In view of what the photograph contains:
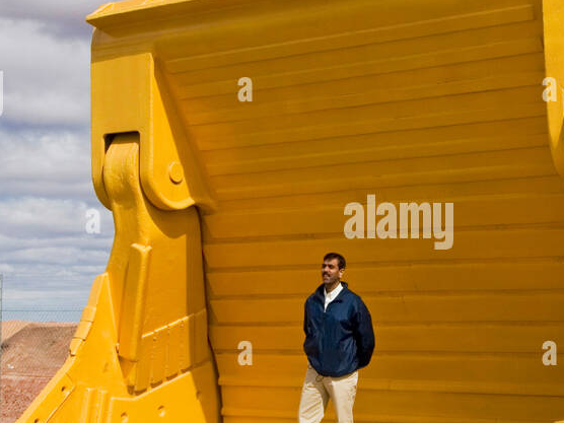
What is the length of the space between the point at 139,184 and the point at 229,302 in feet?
4.20

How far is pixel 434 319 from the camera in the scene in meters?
7.14

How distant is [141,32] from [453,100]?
223cm

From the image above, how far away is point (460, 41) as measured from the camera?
6.19m

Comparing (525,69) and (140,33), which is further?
(140,33)

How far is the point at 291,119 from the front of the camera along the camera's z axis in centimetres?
712

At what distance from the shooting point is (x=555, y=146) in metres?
5.50

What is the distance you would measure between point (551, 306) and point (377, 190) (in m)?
1.45

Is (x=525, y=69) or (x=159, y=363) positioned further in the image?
(x=159, y=363)

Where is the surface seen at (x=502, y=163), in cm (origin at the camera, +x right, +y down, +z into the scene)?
(143, -31, 652)

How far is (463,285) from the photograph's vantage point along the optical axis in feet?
22.9

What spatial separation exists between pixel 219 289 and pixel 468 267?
2.00 metres

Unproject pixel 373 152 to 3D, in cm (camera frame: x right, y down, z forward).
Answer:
(63, -40, 695)

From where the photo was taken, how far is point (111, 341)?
7.10 m

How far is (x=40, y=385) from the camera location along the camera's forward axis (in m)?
25.7

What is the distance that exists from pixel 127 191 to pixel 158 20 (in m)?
1.18

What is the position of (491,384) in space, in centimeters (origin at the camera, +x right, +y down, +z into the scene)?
(145, 120, 687)

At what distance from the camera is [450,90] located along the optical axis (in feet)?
21.1

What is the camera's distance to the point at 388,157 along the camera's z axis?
692cm

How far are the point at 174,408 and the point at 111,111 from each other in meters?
2.19
